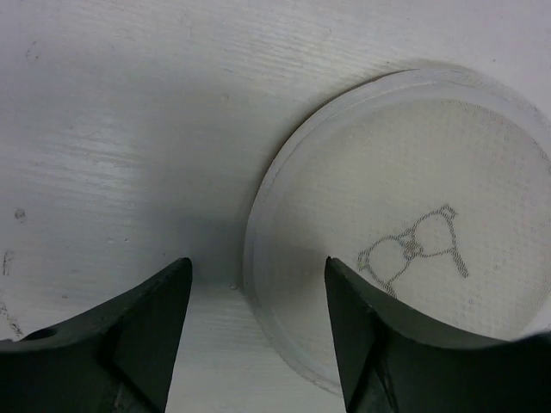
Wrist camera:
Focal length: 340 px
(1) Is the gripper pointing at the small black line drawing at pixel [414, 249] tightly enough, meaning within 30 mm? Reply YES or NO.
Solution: NO
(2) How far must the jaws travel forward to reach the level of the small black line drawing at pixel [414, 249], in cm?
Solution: About 1.9 cm, forward only.
